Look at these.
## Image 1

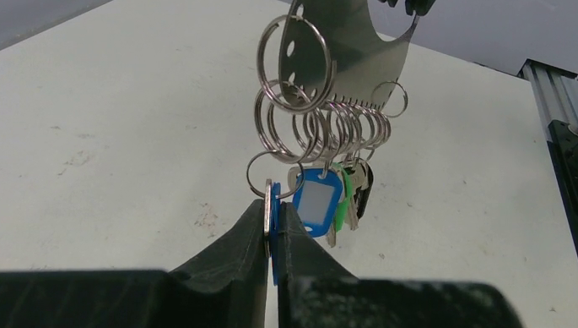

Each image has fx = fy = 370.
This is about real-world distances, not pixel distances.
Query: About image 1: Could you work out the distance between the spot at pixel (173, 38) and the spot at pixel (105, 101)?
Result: around 17.6 centimetres
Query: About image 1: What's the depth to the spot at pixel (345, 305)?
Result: around 3.1 centimetres
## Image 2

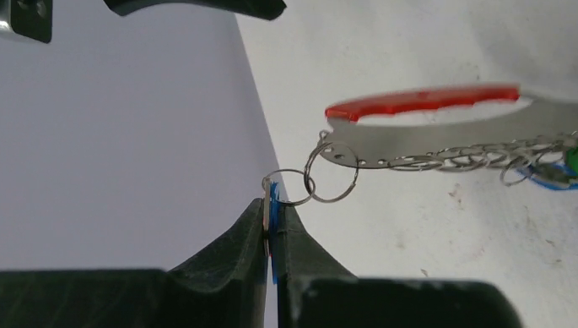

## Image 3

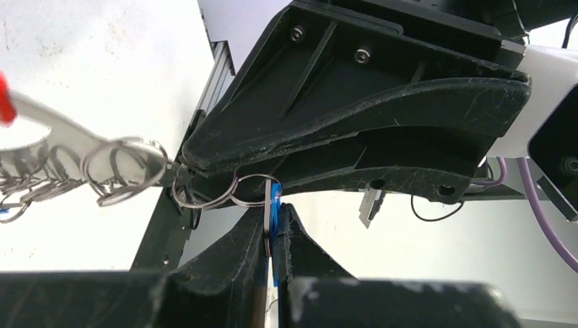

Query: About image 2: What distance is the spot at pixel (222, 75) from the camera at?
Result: around 66.5 centimetres
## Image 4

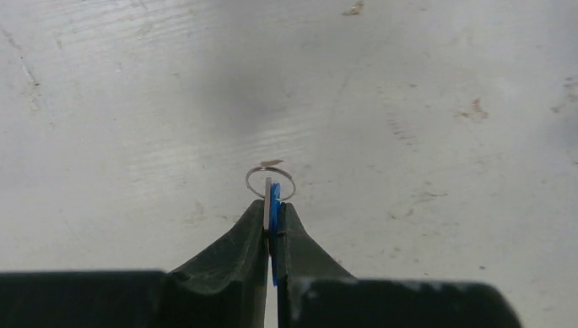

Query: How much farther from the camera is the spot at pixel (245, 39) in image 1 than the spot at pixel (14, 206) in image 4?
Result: 38.0 centimetres
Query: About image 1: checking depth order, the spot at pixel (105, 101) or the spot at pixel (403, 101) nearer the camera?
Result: the spot at pixel (105, 101)
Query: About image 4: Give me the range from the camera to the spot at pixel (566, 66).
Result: around 21.4 centimetres
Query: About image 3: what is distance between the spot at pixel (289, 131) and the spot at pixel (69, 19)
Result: around 33.8 centimetres
